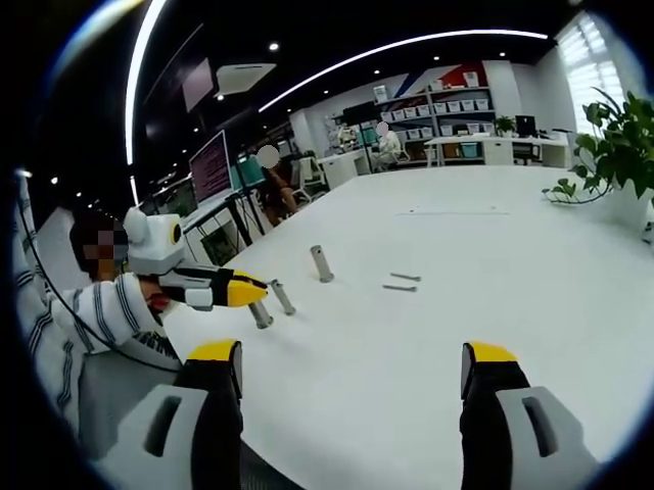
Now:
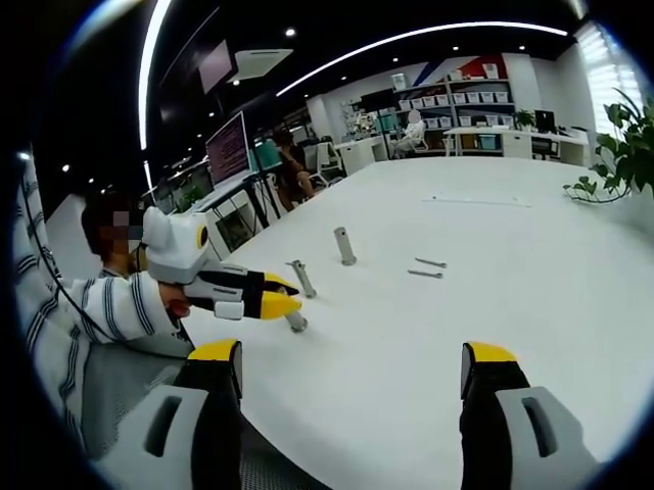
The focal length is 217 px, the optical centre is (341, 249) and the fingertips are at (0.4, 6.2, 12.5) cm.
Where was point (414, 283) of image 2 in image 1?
[390, 297]
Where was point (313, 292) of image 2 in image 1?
[292, 309]
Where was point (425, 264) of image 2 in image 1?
[400, 279]
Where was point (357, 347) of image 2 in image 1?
[335, 361]
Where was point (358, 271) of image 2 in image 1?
[335, 287]
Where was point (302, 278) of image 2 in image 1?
[280, 295]
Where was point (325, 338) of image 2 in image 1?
[307, 352]
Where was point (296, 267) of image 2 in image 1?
[274, 286]
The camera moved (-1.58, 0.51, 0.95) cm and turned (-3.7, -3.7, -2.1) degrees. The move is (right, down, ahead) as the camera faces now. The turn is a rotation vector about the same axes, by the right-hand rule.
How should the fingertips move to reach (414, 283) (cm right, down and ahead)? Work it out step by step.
Same point in image 1: (390, 297)
Lens distortion: too large to triangulate
Depth by eye ≈ 28.6 cm
Right of the camera ≈ 10.2 cm
Down from the camera ≈ 4.7 cm
Offset = (right, down, depth) - fingertips = (10.2, 4.7, 28.6) - (0.4, 6.2, 12.5) = (9.8, -1.5, 16.1) cm
Is that point where the fingertips would close? no
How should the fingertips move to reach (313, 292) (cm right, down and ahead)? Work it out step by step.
Same point in image 1: (292, 309)
Lens distortion: small
With the camera's turn undone = (292, 309) rotated by (3.7, 3.7, 2.1) degrees = (305, 292)
Shift in x = 305 - 313 = -8 px, too small to triangulate
Depth by eye ≈ 32.3 cm
Right of the camera ≈ -4.3 cm
Down from the camera ≈ 6.5 cm
Offset = (right, down, depth) - fingertips = (-4.3, 6.5, 32.3) - (0.4, 6.2, 12.5) = (-4.7, 0.3, 19.8) cm
Is that point where the fingertips would close? no
